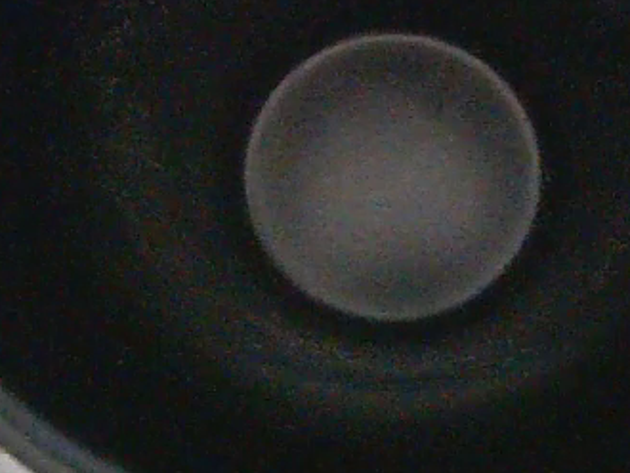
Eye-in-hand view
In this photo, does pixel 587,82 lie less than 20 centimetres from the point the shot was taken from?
Yes
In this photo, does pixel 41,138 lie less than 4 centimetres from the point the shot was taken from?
No
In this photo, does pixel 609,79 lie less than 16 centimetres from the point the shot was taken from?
Yes
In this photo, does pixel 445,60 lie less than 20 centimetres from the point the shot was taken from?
Yes
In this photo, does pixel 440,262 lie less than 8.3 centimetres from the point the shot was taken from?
No
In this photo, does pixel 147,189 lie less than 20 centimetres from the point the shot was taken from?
Yes
